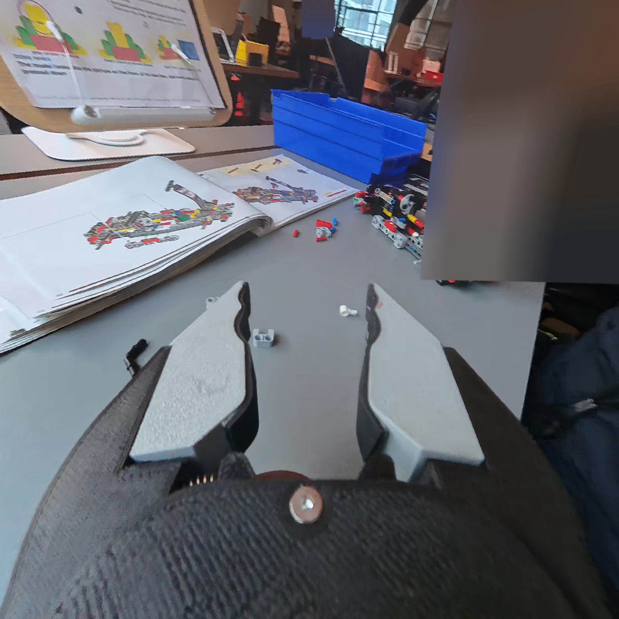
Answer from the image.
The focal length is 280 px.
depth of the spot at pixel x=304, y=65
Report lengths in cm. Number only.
298.9
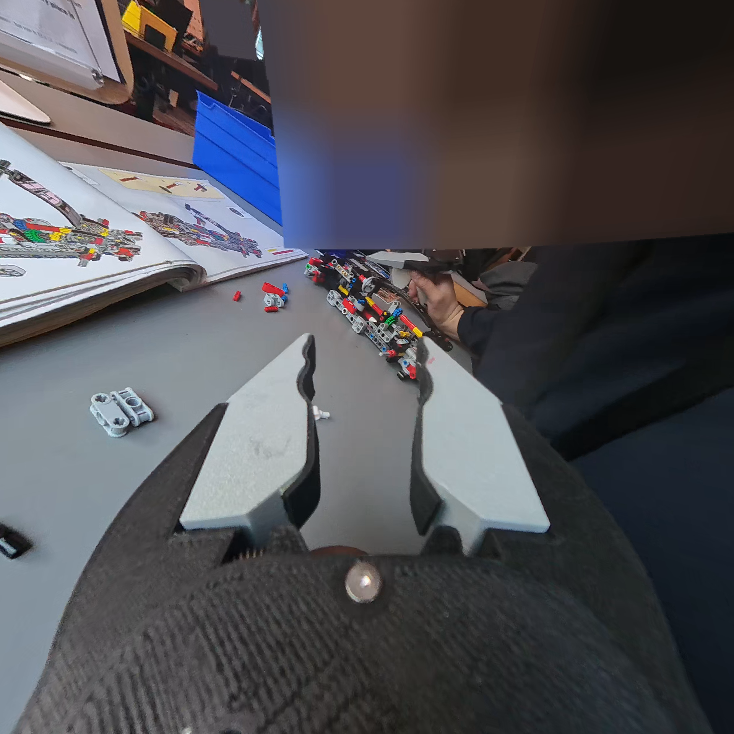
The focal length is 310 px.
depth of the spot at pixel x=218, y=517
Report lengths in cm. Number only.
6.3
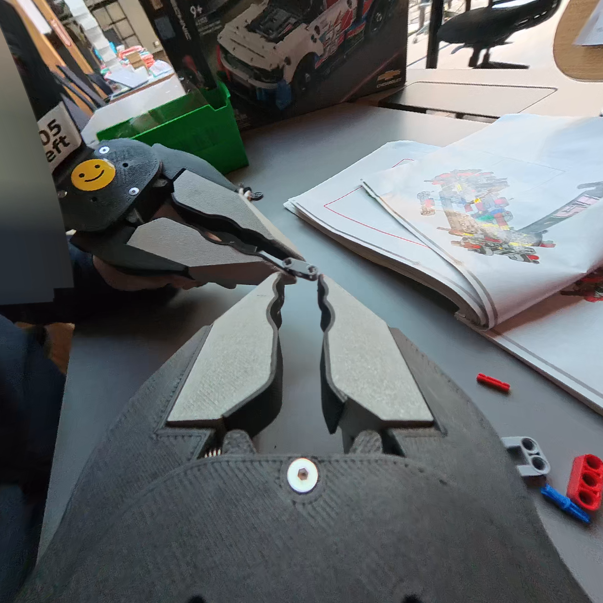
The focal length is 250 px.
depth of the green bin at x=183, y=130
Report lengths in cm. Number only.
39.5
